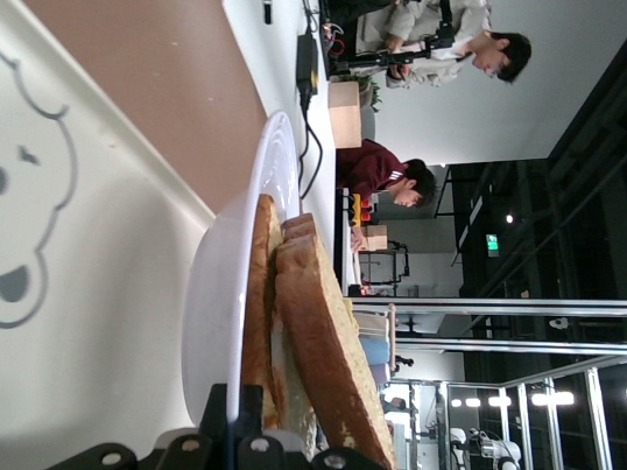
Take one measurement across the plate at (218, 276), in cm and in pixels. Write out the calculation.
True size ≈ 14.1 cm
Edge pixels: (191, 418), (283, 113)
Apparent size = √((283 − 191)² + (418 − 113)²) = 319 px
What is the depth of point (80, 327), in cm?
21.0
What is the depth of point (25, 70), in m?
0.179
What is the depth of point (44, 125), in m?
0.190
